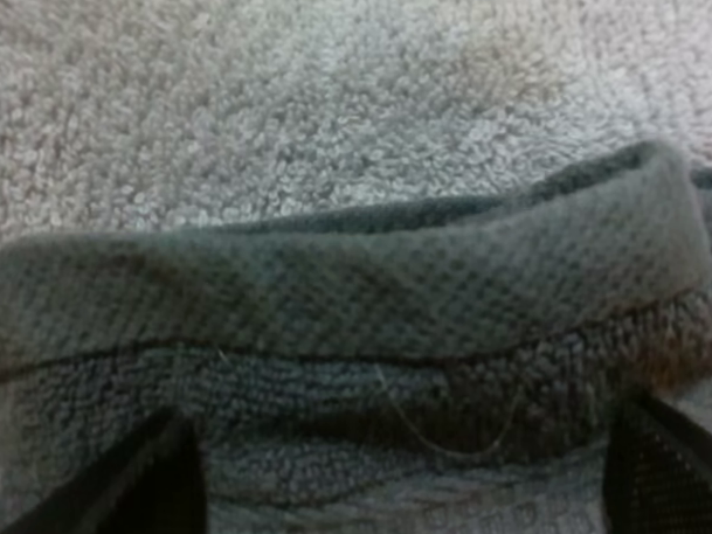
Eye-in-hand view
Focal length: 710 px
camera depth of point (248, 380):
101 millimeters.
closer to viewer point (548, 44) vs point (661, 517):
Point (661, 517).
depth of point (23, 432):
105 millimeters.
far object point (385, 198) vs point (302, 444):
Point (385, 198).
